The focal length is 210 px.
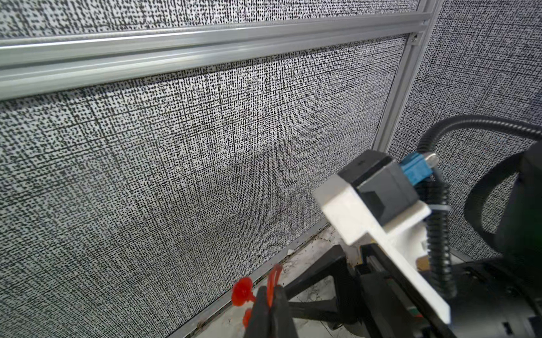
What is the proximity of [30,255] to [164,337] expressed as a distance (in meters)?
0.302

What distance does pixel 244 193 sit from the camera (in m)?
0.413

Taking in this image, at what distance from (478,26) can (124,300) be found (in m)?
0.819

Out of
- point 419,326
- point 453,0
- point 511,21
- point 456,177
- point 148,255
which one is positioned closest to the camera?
point 419,326

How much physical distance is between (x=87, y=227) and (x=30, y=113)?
0.436ft

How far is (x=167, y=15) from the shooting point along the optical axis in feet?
0.708

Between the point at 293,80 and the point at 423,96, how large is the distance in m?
0.411

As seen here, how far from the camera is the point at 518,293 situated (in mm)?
121

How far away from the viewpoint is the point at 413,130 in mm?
614

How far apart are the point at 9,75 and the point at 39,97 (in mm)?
27

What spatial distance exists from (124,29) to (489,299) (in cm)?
33.0

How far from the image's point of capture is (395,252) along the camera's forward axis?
106 mm

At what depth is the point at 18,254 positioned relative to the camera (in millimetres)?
217

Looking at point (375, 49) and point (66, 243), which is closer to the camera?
point (66, 243)

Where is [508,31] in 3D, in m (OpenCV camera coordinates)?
(0.450, -0.245, 0.427)

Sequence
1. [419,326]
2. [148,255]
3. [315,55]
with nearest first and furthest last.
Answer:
[419,326], [148,255], [315,55]

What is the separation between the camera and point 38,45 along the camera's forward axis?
0.159 metres

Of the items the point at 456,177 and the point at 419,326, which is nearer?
the point at 419,326

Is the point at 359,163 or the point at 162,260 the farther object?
the point at 162,260

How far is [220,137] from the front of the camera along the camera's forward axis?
1.054 ft

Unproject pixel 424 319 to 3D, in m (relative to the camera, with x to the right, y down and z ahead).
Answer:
(0.085, 0.078, 0.119)

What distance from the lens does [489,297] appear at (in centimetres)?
12.2

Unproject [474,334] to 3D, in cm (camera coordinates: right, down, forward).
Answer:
(10.8, 8.3, 11.5)
